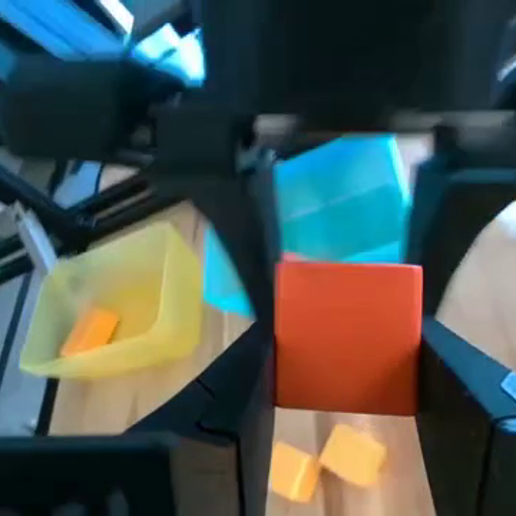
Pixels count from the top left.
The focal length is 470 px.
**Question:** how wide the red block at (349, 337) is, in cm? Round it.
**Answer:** ~3 centimeters.

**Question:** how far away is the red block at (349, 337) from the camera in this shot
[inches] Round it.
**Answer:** ~4 inches.

